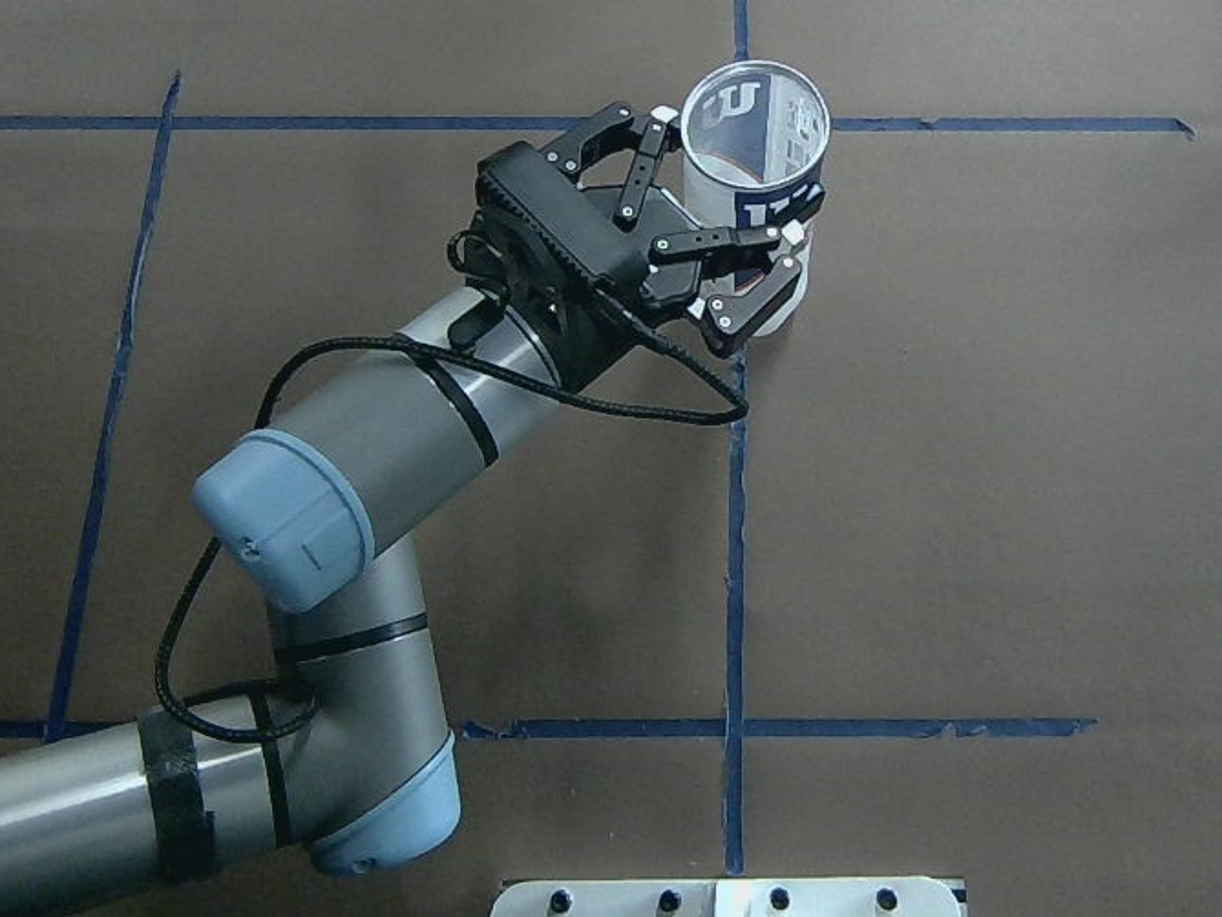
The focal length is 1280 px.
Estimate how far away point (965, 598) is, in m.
0.78
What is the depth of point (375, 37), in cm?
92.5
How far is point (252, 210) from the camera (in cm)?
86.8
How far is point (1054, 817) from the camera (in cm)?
73.9
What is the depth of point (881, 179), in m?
0.88
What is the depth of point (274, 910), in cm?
71.5
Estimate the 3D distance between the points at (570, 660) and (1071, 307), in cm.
39.2
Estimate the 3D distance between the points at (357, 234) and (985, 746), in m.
0.52
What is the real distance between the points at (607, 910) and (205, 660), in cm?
28.3
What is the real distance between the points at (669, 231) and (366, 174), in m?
0.34
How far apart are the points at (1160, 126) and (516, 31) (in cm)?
46.5
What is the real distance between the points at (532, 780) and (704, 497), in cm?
19.2
